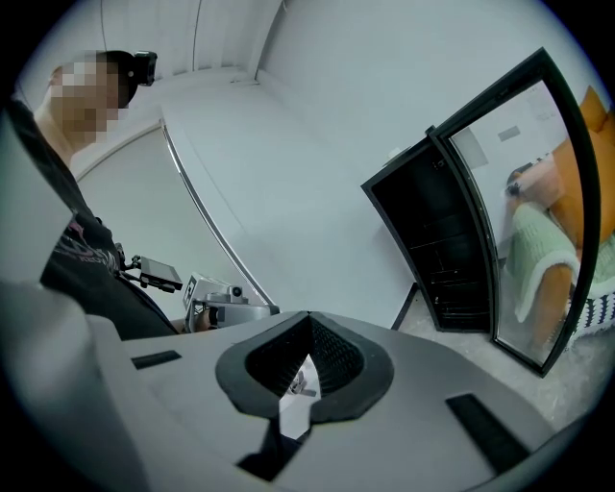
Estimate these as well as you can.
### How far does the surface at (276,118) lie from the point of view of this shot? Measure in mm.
I'd estimate 996 mm.

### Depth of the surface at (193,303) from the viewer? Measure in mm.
Close to 173 mm.

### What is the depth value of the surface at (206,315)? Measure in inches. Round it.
About 7 in from the camera.

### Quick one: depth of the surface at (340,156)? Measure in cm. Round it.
I'd say 109 cm.

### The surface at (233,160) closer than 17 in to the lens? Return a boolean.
False

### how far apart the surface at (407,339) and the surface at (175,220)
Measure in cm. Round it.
Estimated: 101 cm.

